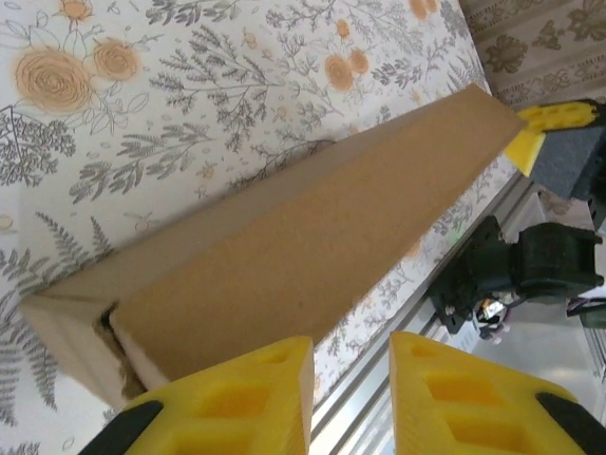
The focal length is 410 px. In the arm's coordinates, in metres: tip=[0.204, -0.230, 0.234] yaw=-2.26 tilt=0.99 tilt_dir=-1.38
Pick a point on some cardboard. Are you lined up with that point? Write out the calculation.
Cardboard: pixel (268, 265)
Going straight down, the gripper lands at: (251, 342)
Error right in the image ~ 0.009 m
Error up in the image ~ 0.025 m
Image right, in the arm's axes = (cos(yaw), sin(yaw)) = (cos(-2.26), sin(-2.26)) = (-0.636, -0.772)
Image up, in the arm's axes = (-sin(yaw), cos(yaw)) = (0.772, -0.636)
Move = error right * image right + error up * image up = 0.009 * (-0.636, -0.772) + 0.025 * (0.772, -0.636) = (0.014, -0.023) m
New position = tip + move = (0.204, -0.230) + (0.014, -0.023) = (0.218, -0.253) m
Length of the move = sqrt(0.014**2 + (-0.023)**2) = 0.027 m
Lined up (within 0.02 m)? 0.027 >= 0.02, so no
